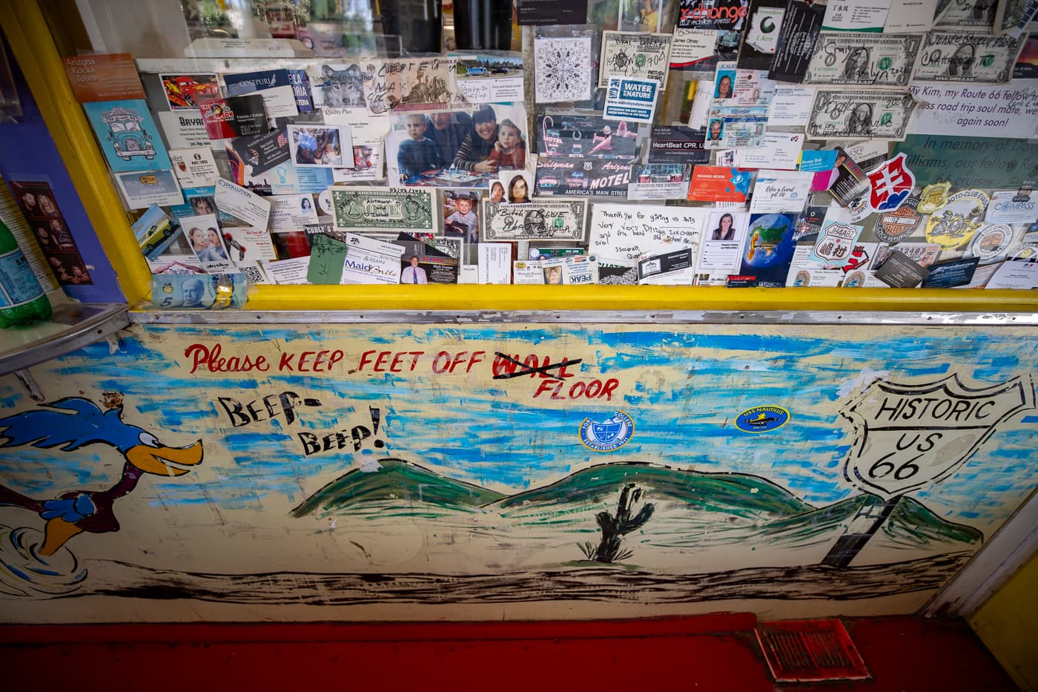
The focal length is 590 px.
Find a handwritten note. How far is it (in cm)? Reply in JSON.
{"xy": [643, 230], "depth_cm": 89.7}
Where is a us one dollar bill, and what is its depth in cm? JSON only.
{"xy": [863, 59], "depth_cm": 78.9}
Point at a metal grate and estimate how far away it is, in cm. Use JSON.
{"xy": [810, 650], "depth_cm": 124.6}
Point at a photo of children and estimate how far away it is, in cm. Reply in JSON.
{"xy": [456, 147], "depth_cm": 83.3}
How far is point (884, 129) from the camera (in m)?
0.832
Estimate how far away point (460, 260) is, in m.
0.916
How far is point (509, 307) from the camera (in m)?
0.912
